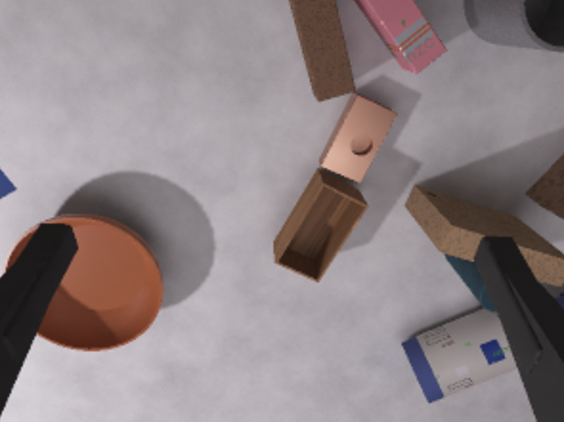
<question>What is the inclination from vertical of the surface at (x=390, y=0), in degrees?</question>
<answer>90</answer>
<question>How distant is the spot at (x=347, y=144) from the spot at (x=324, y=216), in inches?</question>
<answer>2.8</answer>
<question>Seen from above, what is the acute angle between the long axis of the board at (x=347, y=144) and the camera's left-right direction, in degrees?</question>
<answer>66</answer>
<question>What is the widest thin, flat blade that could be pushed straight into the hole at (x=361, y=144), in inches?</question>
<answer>0.7</answer>
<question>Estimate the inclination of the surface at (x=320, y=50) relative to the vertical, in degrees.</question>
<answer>90</answer>
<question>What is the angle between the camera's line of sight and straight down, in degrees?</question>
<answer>24</answer>
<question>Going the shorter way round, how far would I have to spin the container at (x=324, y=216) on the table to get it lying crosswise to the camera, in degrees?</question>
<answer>61</answer>
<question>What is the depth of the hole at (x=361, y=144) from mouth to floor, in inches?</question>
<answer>0.4</answer>
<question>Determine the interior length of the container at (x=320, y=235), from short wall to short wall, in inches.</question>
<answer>2.9</answer>
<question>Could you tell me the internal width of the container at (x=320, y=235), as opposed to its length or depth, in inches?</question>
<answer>1.4</answer>
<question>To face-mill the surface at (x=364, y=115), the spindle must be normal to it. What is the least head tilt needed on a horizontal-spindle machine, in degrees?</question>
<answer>90</answer>
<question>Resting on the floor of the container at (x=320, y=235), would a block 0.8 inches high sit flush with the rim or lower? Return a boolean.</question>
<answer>True</answer>
